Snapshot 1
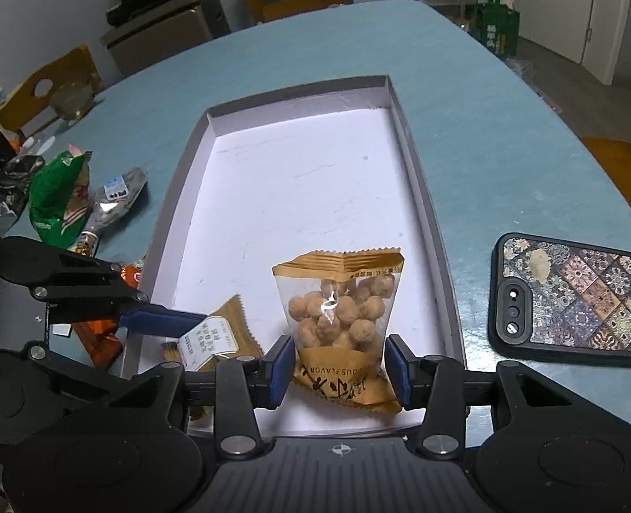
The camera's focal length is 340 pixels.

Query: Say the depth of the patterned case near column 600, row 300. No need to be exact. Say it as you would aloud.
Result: One hundred fifty-two millimetres
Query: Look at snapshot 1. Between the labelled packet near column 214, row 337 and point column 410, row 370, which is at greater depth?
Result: The labelled packet near column 214, row 337
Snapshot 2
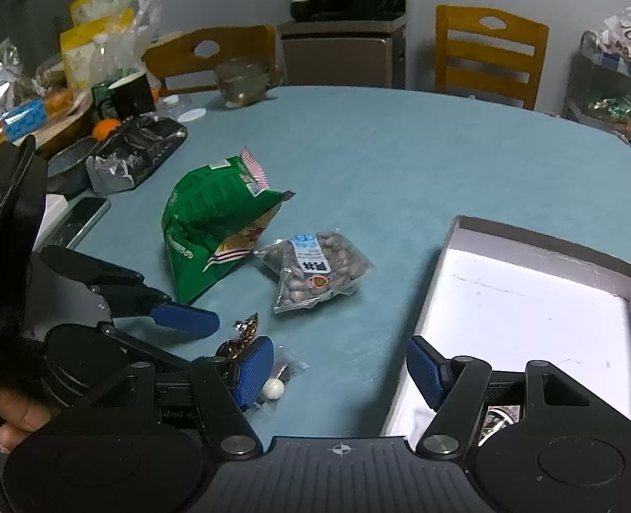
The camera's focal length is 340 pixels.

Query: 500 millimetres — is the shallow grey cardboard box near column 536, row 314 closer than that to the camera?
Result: Yes
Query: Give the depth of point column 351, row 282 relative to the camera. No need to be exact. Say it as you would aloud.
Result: Two hundred forty-eight millimetres
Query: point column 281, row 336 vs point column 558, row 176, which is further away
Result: Point column 558, row 176
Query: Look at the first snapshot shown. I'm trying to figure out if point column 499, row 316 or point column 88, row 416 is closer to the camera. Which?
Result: Point column 88, row 416
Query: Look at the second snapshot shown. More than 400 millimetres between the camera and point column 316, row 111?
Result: Yes
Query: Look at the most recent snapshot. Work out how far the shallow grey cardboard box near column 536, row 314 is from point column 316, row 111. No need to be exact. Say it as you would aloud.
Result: Four hundred sixty-four millimetres
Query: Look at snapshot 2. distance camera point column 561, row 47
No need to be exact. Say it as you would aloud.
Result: Eight hundred ninety-five millimetres
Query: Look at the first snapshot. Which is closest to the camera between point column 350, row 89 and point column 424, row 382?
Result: Point column 424, row 382
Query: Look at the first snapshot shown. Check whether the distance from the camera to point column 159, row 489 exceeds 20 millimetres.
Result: Yes
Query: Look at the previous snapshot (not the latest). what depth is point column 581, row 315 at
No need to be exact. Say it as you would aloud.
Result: One hundred fifty-two millimetres
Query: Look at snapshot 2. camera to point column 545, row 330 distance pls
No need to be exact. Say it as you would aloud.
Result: Two hundred nine millimetres
